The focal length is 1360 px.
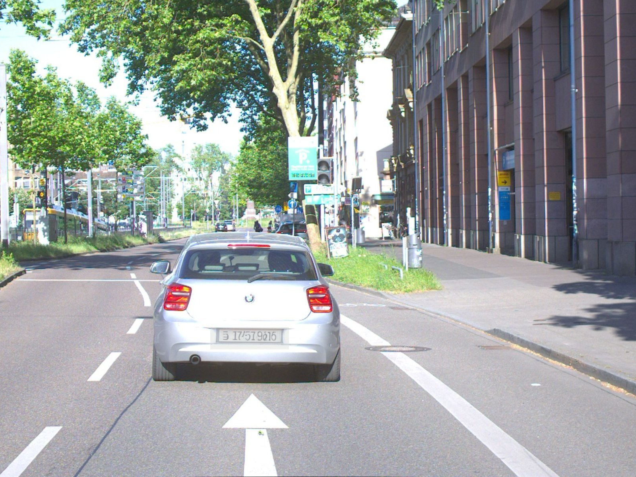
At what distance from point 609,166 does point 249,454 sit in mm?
26189

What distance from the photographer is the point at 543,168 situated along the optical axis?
4318 cm

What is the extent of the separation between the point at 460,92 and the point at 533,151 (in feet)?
68.6

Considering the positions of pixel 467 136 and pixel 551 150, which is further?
pixel 467 136

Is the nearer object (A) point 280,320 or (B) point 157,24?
(A) point 280,320

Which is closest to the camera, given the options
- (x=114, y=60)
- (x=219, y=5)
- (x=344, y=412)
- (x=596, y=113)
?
(x=344, y=412)

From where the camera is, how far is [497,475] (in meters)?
8.35

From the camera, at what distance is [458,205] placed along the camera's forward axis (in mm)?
64563

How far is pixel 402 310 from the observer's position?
24.1 metres

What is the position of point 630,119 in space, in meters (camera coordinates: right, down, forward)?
(6.90, -2.60, 30.22)

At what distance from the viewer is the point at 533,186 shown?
43.3m

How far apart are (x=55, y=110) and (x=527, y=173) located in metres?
20.4

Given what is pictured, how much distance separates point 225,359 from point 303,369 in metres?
0.69

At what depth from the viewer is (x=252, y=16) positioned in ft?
199

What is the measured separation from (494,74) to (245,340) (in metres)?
43.9

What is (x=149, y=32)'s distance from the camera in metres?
58.3

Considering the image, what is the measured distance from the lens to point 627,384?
42.0 ft

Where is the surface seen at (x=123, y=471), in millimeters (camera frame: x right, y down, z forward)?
(-1185, 1411, 8289)

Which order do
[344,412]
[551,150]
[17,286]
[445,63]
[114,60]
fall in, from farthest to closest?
[445,63] → [114,60] → [551,150] → [17,286] → [344,412]

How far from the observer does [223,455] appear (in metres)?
8.90

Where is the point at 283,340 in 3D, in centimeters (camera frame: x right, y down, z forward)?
(-31, 89, 1190)

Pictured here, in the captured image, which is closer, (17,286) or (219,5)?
(17,286)

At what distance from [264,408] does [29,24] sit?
21.3m
